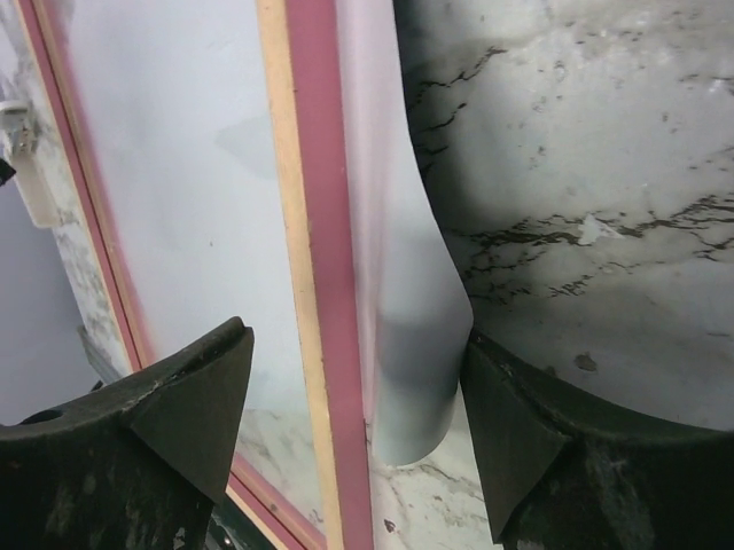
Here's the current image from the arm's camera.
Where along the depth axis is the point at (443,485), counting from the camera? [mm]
186 millimetres

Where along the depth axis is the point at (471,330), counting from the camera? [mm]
140 millimetres

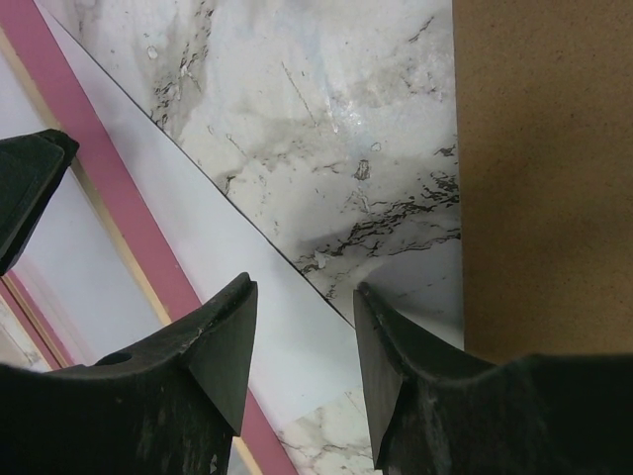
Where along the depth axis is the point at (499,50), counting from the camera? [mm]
91 millimetres

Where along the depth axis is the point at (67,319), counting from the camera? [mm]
379 millimetres

